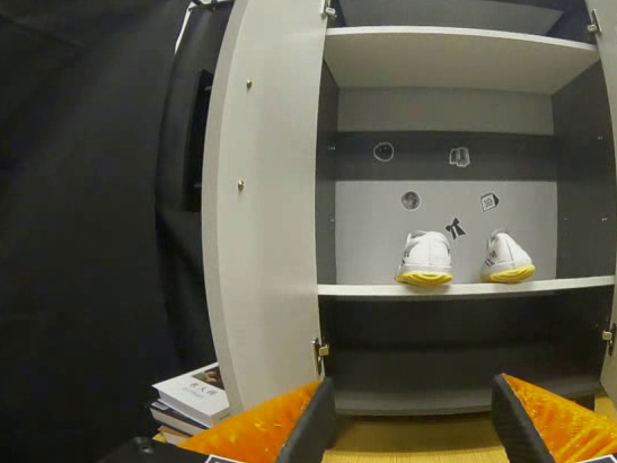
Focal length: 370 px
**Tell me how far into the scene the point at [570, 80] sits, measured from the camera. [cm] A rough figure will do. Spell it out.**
forty-nine centimetres

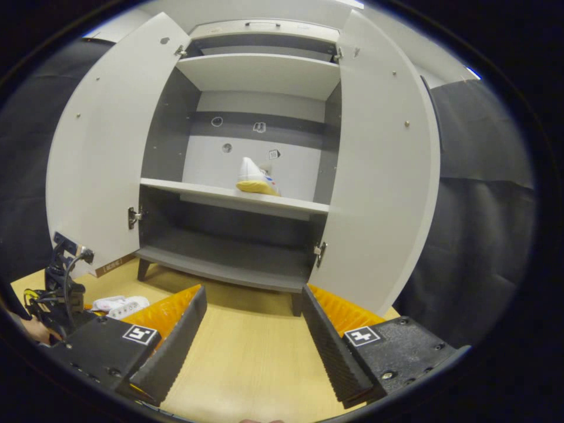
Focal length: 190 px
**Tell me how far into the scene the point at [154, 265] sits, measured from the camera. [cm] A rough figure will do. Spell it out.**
fifty-one centimetres

